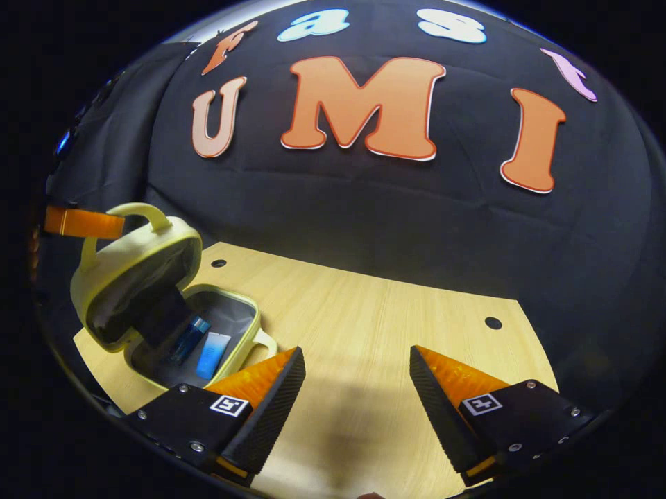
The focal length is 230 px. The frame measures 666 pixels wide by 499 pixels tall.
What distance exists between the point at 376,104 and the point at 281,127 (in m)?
0.22

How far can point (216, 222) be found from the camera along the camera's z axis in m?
0.71

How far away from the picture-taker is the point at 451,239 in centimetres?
48.8

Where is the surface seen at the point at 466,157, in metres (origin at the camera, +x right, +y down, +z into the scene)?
(0.262, -0.220, 0.373)

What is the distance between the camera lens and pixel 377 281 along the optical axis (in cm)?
62.4

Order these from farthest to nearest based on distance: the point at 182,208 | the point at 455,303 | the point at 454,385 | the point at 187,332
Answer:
the point at 182,208 > the point at 455,303 > the point at 187,332 > the point at 454,385

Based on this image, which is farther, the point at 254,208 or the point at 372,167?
the point at 254,208

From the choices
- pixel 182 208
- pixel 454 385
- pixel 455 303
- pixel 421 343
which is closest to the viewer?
pixel 454 385

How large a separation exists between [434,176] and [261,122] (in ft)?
1.42

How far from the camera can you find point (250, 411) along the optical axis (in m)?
0.07

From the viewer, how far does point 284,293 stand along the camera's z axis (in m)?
0.56

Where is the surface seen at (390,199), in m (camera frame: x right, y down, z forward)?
(0.125, -0.129, 0.486)

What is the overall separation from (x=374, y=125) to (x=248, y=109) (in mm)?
330

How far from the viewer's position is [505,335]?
1.356 ft

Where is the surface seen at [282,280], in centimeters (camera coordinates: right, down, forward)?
(-13.9, 9.2, 60.9)

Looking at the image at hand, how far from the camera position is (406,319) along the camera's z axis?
0.48 metres

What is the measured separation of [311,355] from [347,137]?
49.8cm

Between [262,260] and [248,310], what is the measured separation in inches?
12.25

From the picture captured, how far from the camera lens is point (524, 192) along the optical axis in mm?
356

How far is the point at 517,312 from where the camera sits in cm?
48.8

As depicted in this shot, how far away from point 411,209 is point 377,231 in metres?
0.10

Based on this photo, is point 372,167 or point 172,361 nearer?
point 172,361
